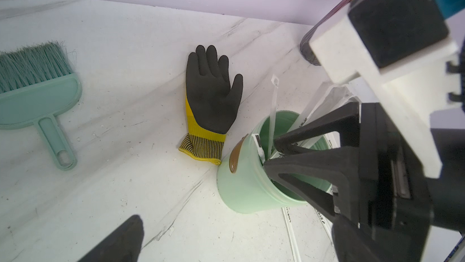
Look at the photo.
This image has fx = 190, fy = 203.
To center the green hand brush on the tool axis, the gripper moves 0.305m to the left and 0.002m up.
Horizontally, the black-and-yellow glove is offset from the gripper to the left.
